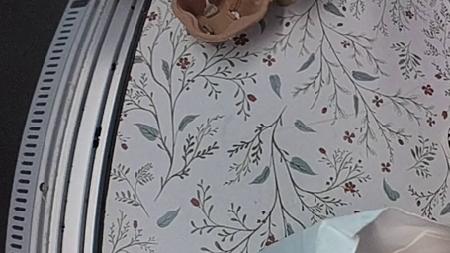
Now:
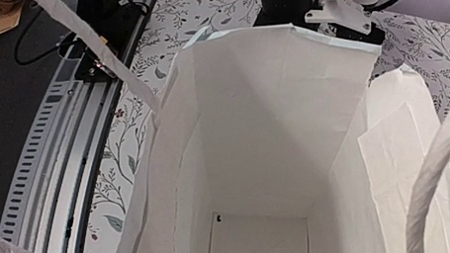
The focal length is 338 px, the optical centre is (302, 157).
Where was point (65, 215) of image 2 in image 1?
[92, 125]
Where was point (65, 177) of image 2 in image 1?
[93, 84]
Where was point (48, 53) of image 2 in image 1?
out of view
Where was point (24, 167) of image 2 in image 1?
[47, 76]
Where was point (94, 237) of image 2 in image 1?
[124, 147]
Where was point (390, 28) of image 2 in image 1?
out of view
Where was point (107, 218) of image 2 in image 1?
[138, 127]
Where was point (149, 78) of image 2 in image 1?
out of view
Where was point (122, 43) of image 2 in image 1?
out of view
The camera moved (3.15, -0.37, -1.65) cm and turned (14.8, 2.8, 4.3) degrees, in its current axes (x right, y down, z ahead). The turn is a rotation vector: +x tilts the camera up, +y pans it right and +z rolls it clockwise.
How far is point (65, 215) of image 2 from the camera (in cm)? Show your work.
Match in image 1: (92, 125)
Lens distortion: too large to triangulate
Estimated depth ~ 33.9 cm
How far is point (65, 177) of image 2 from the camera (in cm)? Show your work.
Match in image 1: (93, 84)
Lens distortion: too large to triangulate
Estimated depth ~ 36.4 cm
